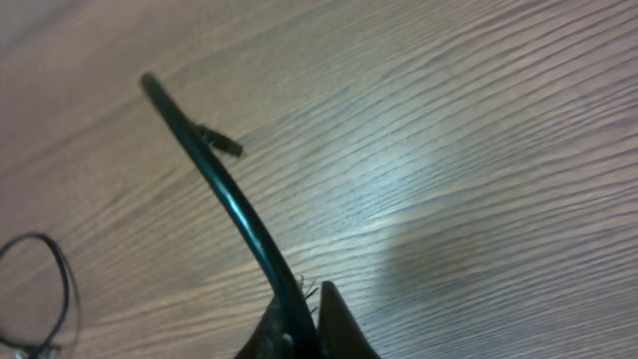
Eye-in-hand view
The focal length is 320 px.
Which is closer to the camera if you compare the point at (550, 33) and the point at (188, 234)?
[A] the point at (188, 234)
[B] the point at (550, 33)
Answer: [B]
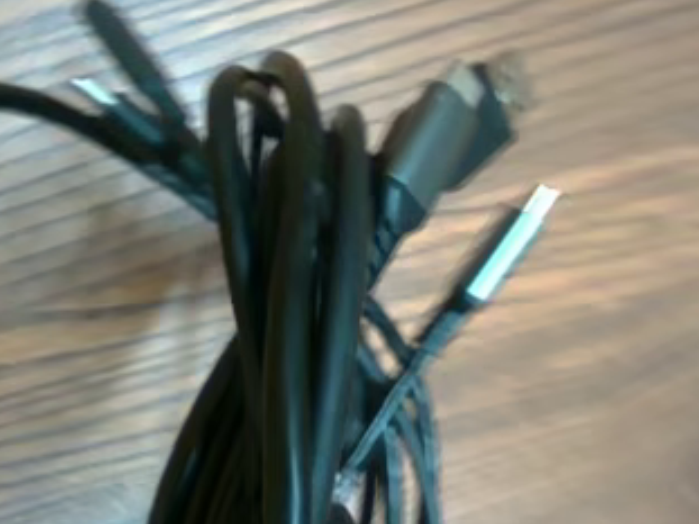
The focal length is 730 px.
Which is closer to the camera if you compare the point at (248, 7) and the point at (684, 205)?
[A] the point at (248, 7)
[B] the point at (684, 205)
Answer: [A]
